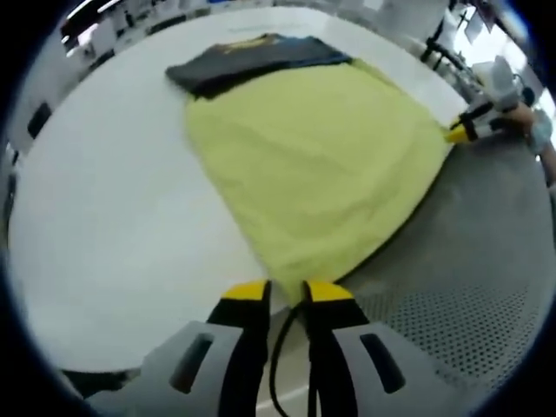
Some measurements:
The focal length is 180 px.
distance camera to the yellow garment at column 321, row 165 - 0.15 m
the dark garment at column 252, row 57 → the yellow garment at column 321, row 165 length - 0.24 m
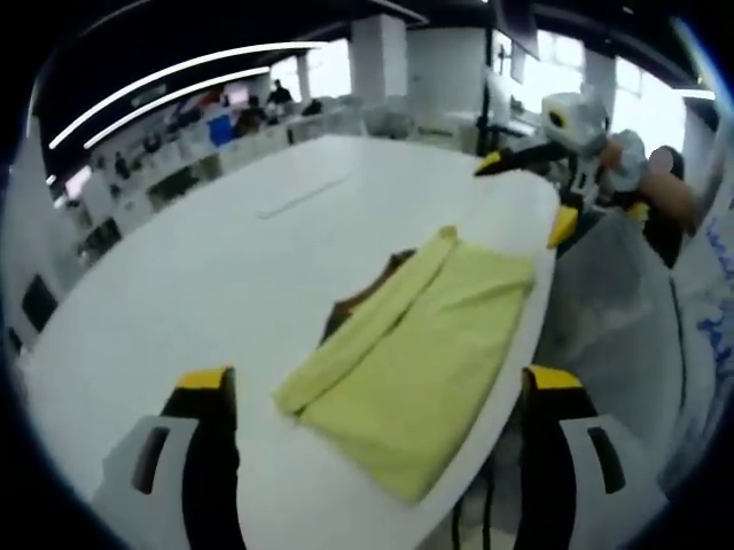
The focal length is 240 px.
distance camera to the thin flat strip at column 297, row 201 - 0.57 m
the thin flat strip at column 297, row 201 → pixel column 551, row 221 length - 0.62 m
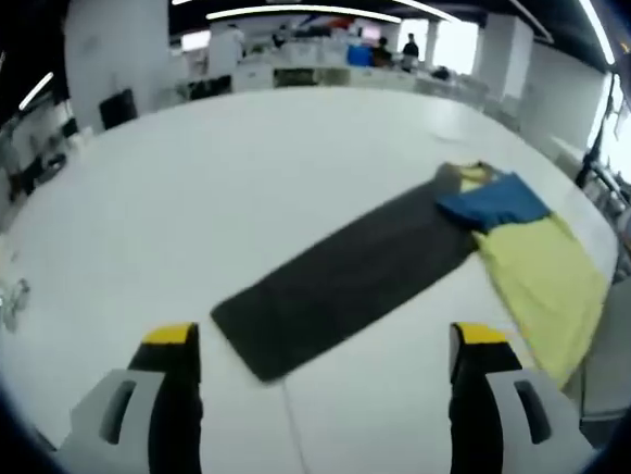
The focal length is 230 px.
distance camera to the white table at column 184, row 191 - 0.32 m
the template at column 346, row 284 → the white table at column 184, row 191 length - 0.28 m
